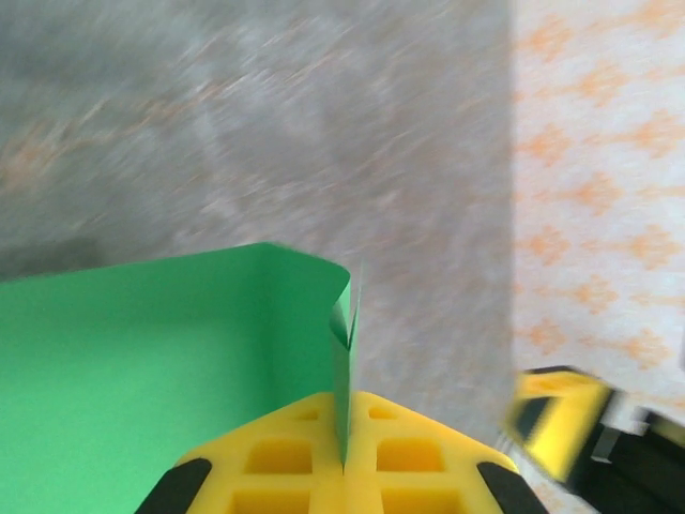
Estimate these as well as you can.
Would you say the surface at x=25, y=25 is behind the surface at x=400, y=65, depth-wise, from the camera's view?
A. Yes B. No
B.
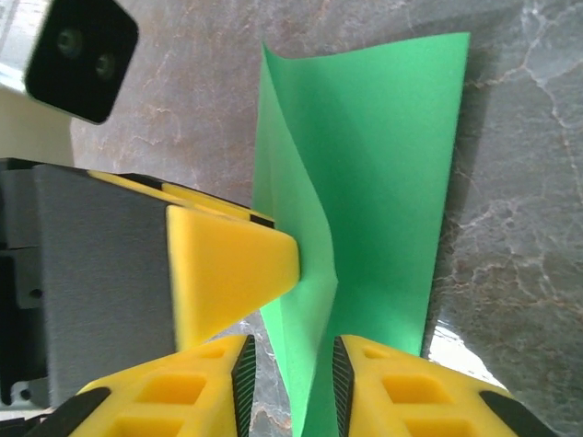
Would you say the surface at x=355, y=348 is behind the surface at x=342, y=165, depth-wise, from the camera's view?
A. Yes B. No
B.
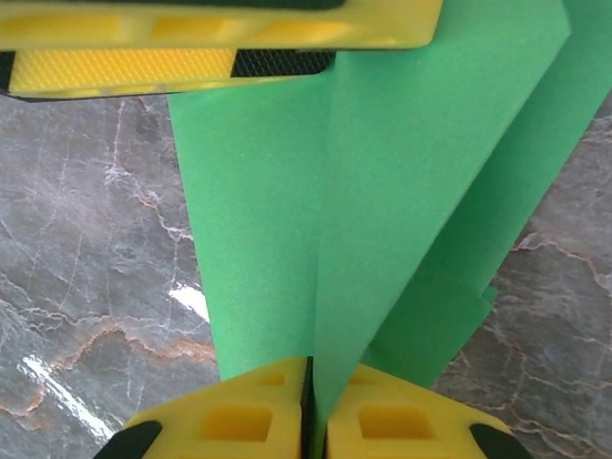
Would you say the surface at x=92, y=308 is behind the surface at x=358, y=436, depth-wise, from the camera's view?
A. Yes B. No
A.
